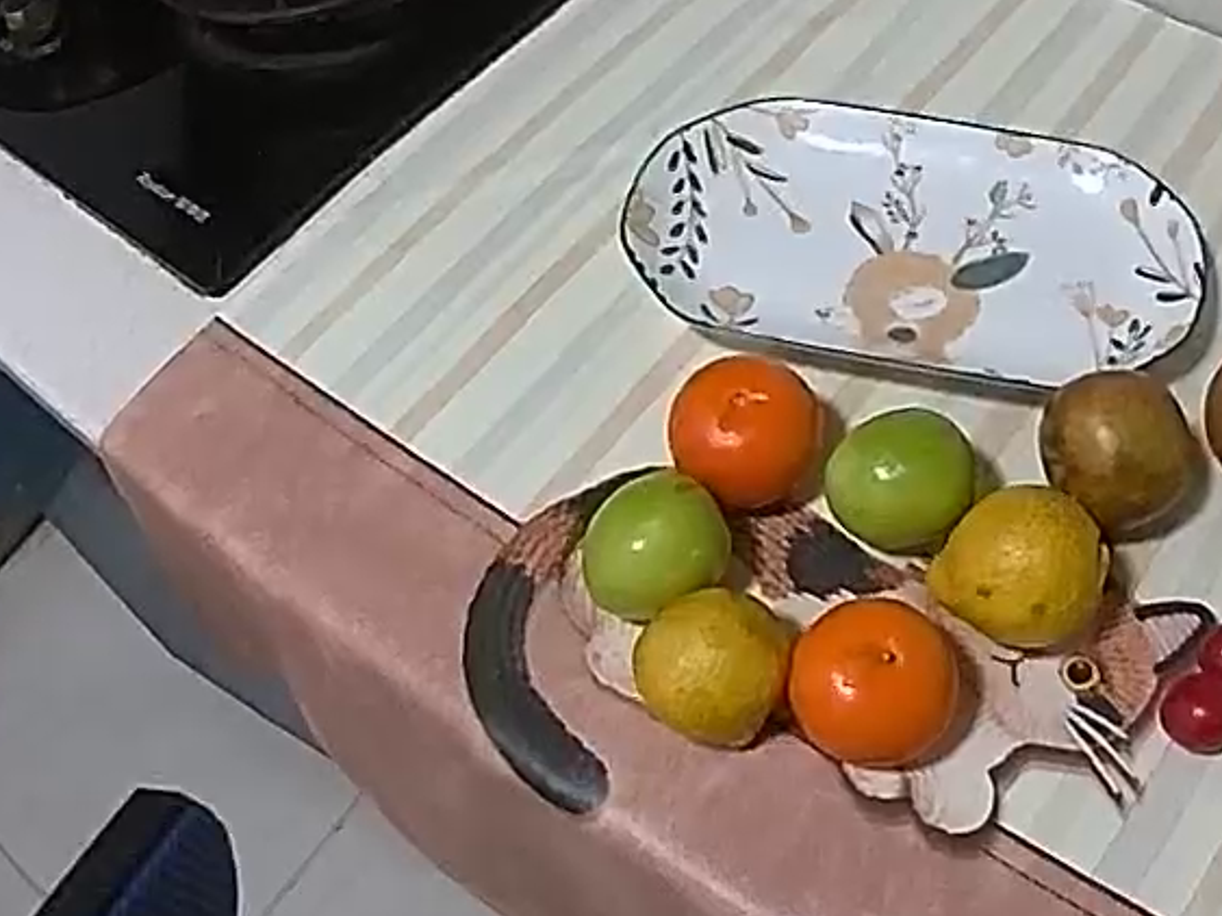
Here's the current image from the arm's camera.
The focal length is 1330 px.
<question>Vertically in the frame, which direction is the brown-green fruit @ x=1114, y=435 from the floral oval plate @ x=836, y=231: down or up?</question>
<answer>down</answer>
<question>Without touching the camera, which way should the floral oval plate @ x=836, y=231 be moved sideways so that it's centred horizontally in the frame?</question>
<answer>left</answer>
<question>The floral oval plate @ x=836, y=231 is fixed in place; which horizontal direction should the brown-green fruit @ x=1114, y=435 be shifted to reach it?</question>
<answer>left</answer>
